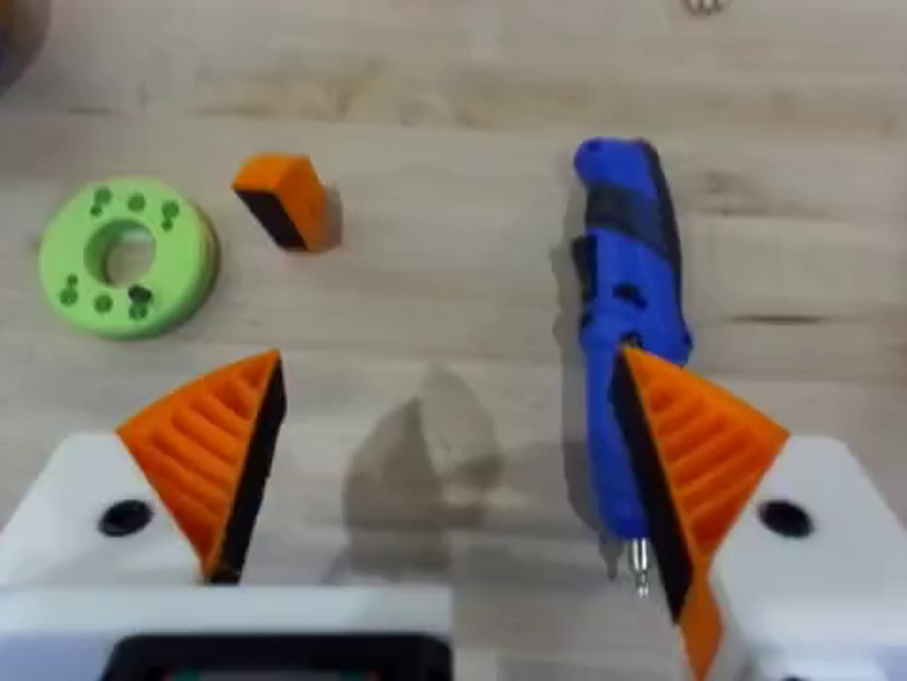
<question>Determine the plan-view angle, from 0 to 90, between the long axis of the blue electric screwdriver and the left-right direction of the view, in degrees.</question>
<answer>89°.</answer>
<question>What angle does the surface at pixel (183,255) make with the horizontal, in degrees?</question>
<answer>2°.</answer>
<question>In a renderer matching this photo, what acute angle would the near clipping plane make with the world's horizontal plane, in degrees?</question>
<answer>12°.</answer>
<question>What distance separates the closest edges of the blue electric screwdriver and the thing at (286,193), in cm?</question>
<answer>13.0cm.</answer>
